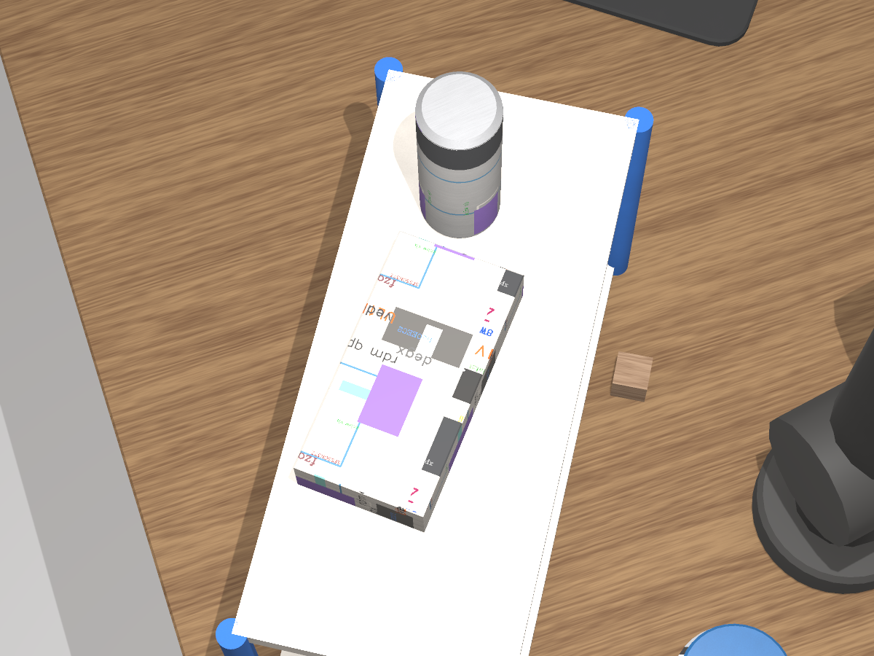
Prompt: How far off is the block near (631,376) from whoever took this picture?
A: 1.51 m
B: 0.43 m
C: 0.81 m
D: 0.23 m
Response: A

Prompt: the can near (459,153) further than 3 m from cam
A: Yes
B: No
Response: B

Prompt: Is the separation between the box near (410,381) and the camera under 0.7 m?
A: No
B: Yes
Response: A

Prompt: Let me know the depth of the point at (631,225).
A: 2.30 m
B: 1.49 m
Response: B

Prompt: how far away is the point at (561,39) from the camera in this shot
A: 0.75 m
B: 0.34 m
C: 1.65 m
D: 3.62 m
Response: C

